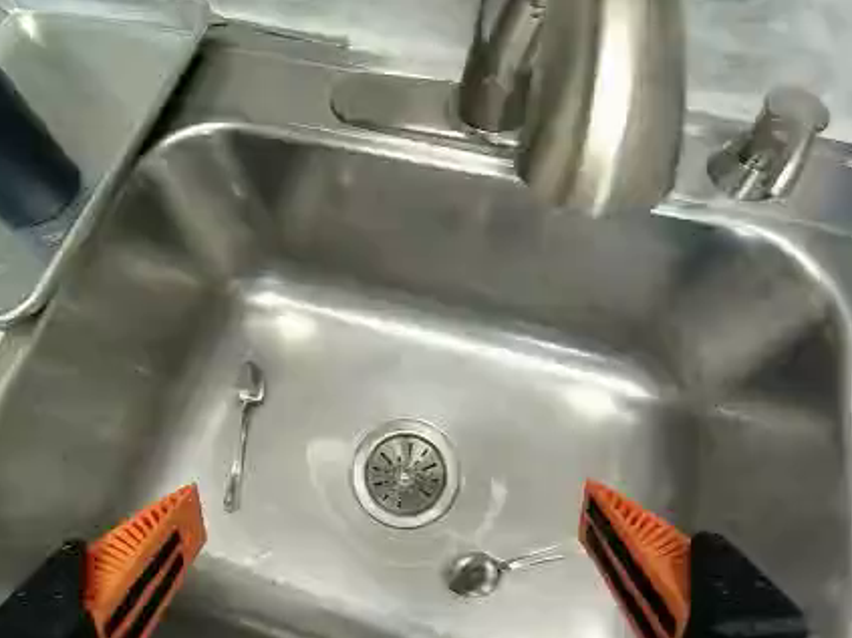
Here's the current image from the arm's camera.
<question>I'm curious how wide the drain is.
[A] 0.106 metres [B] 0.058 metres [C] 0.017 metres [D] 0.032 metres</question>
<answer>[A]</answer>
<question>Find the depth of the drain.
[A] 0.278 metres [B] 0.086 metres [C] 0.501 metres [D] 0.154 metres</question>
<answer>[C]</answer>
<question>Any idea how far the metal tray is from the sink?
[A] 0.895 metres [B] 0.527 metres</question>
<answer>[B]</answer>
